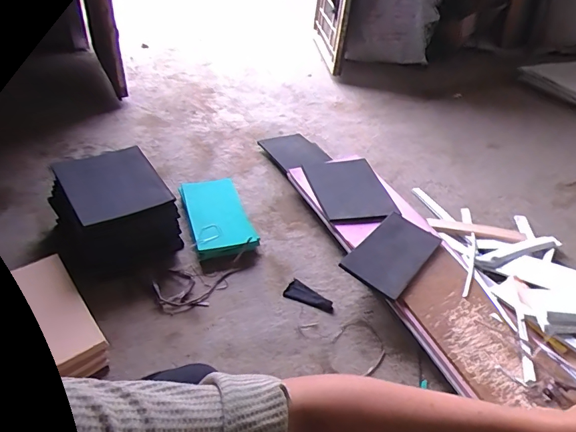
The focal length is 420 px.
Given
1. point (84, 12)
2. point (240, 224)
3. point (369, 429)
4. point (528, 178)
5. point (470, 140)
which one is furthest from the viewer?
point (84, 12)

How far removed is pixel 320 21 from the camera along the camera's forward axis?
2.351m

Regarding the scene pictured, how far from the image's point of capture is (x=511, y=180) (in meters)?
1.491

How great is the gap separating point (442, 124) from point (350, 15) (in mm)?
692

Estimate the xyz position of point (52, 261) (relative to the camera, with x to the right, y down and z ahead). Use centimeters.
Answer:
(-54.7, 10.5, 97.1)

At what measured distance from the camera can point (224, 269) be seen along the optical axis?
1.065 metres

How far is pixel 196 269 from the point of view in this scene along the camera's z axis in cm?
105.9

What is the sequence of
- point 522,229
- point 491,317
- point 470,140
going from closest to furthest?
point 491,317, point 522,229, point 470,140

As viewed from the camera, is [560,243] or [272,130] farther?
[272,130]

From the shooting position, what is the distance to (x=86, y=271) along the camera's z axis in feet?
3.347

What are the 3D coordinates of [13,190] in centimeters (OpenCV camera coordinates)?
(-81.3, -7.6, 123.9)

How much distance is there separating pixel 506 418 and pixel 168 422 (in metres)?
0.245

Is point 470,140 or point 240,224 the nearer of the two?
point 240,224

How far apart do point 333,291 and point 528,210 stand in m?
0.781

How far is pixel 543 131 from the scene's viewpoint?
1.837 meters

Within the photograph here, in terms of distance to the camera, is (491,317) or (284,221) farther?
(284,221)

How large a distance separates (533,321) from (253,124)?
1170mm

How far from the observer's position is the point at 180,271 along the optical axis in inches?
40.80

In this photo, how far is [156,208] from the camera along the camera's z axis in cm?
98.0

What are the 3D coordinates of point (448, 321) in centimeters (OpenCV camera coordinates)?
(35.5, 23.4, 92.3)

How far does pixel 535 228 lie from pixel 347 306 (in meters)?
0.724

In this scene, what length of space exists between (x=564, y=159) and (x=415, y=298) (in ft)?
3.724

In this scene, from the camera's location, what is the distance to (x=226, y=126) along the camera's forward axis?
1.620m
